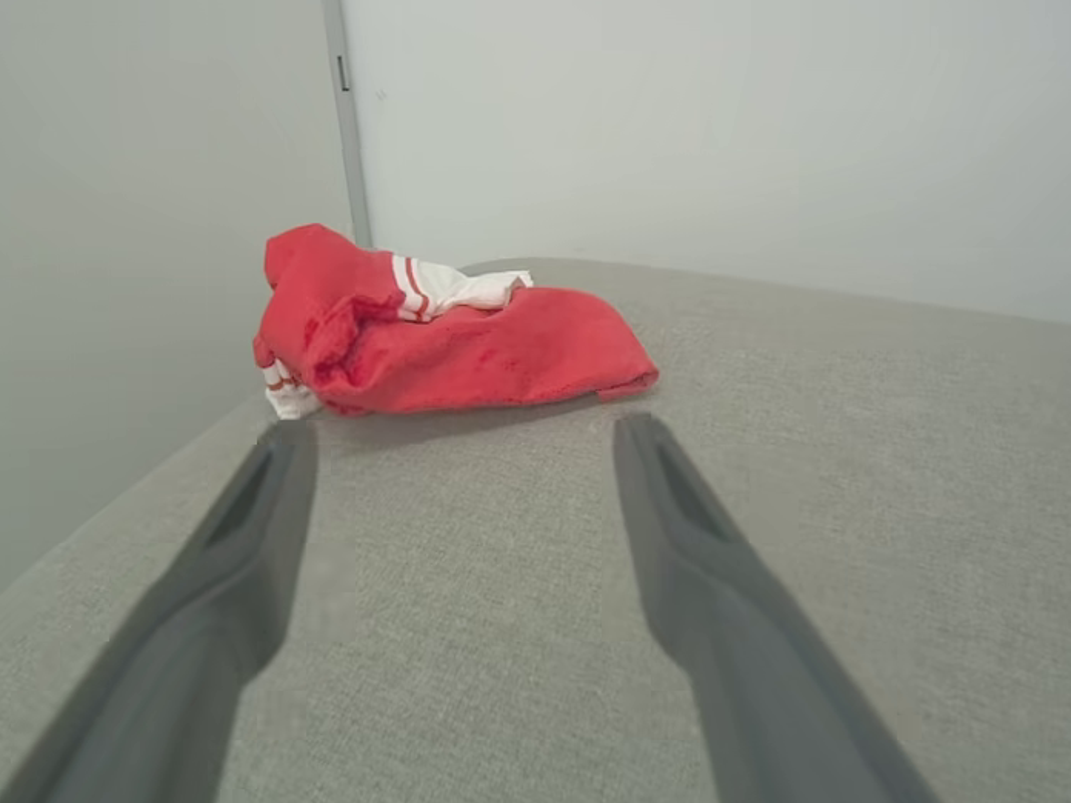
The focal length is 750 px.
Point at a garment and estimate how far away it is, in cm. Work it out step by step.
Pixel: (390, 336)
Endpoints: (260, 323), (608, 306)
Span in the image = √((608 - 260)² + (323 - 306)²) = 348 px
Actual span ≈ 18.0 cm
Distance = focal length × actual span / span in the image = 750 × 18.0 / 348 = 38.8 cm
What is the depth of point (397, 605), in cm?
27.9
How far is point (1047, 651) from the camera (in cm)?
23.4
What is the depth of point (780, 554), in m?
0.28
